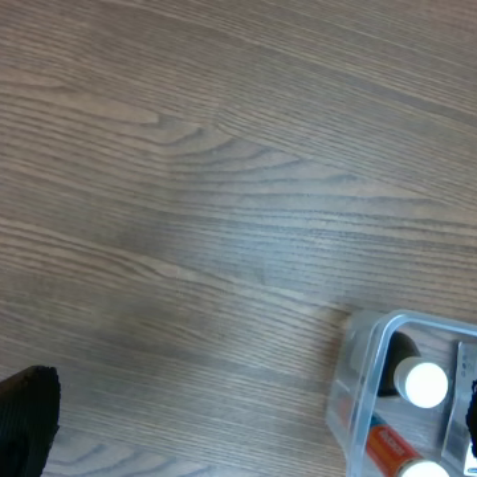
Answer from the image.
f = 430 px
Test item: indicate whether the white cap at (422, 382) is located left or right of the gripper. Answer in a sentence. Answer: To grasp the white cap at (422, 382), the jaws have to slide right.
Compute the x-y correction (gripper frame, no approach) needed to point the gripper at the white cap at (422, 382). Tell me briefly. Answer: It's 10.4 centimetres right and 13.5 centimetres down.
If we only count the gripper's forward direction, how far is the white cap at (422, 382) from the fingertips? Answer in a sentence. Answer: Moving straight along its axis, the tool tip reaches the level of the white cap at (422, 382) after 14.0 centimetres.
